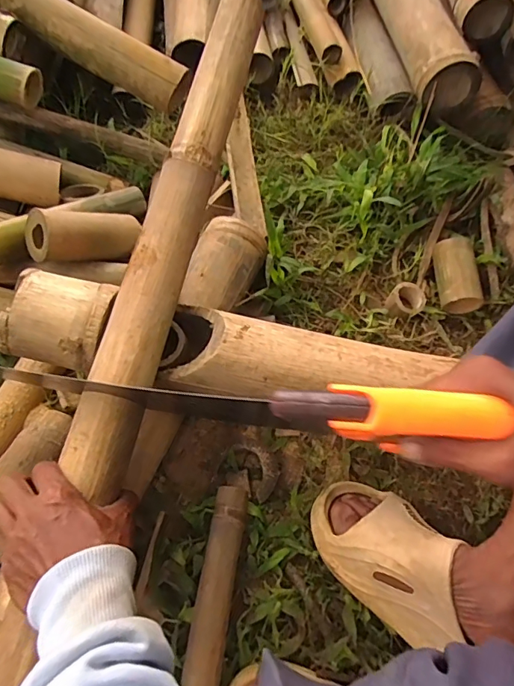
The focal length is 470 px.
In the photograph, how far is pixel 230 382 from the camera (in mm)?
456

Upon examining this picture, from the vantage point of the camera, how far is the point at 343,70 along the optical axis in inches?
33.07

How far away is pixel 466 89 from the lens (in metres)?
0.735

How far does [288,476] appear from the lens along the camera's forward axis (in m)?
0.549

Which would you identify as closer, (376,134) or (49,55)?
(49,55)

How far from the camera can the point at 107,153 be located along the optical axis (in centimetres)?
67.9

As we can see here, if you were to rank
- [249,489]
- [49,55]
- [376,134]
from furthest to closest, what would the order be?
[376,134] → [49,55] → [249,489]

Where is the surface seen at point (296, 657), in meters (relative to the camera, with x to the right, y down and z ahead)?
(0.039, 0.314, 0.483)

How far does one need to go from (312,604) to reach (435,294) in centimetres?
44.0

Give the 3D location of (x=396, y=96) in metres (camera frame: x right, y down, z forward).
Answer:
(0.231, -0.408, 0.765)

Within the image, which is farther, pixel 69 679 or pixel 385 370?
pixel 385 370

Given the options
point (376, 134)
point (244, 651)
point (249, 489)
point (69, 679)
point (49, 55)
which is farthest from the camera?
point (376, 134)

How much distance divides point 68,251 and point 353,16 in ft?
2.496

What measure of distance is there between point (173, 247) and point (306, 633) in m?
0.408

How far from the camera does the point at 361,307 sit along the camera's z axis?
659 mm

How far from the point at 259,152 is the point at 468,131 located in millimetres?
359

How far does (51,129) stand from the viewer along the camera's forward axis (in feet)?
2.158

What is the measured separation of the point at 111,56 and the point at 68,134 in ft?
0.403

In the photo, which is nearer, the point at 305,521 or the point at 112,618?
the point at 112,618

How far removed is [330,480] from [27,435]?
34.0cm

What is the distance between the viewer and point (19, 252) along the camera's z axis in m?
0.552

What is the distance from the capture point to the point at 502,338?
474mm

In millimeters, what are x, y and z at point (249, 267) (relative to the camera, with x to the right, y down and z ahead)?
(-10, -98, 607)
